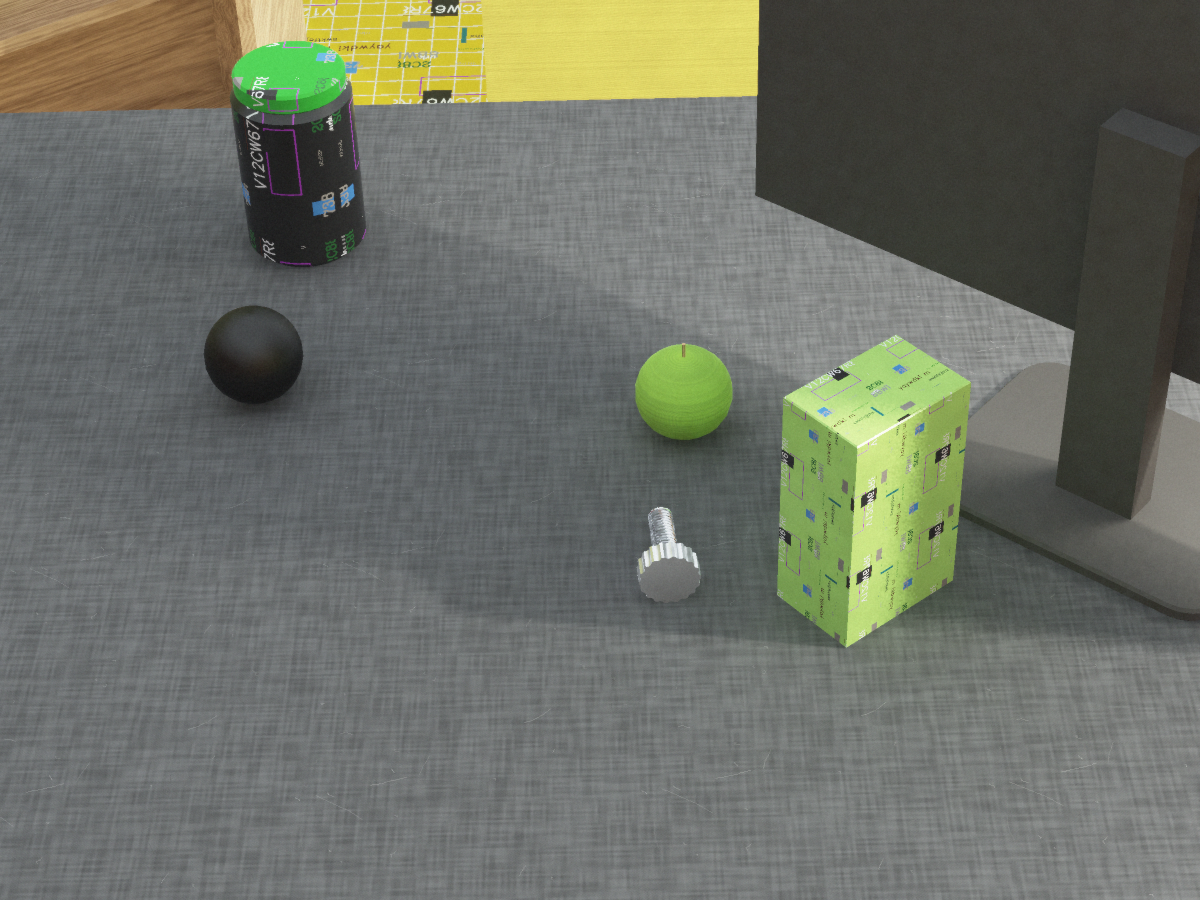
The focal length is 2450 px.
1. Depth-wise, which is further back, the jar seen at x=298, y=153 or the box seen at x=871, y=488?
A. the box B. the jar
B
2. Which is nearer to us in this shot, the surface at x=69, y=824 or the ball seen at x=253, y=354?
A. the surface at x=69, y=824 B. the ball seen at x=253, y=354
A
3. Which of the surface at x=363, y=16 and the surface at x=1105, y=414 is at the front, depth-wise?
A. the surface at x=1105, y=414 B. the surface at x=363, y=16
A
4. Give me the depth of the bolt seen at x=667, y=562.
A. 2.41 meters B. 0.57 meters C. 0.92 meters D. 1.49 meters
D
